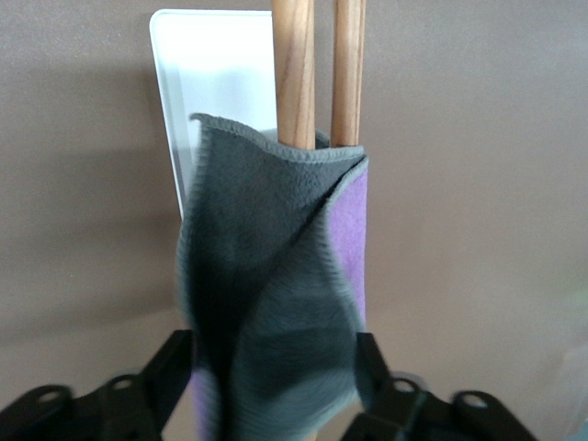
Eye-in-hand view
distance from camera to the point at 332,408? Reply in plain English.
Seen from the camera, the point at 332,408 lies at a depth of 0.180 meters.
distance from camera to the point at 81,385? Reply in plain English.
Seen from the camera, the point at 81,385 lies at a depth of 0.279 meters.
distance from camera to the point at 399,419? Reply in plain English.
Seen from the camera, the point at 399,419 lies at a depth of 0.092 meters.
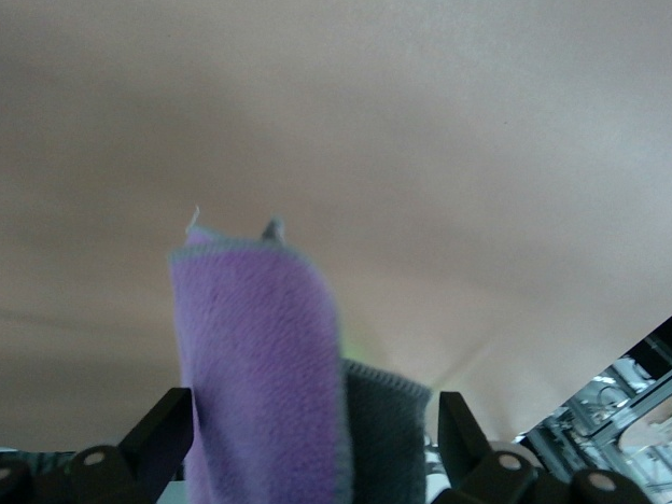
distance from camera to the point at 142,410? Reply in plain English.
Seen from the camera, the point at 142,410 lies at a depth of 0.674 meters.
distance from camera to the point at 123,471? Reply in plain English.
Seen from the camera, the point at 123,471 lies at a depth of 0.100 meters.
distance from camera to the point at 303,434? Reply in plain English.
Seen from the camera, the point at 303,434 lies at a depth of 0.124 meters.
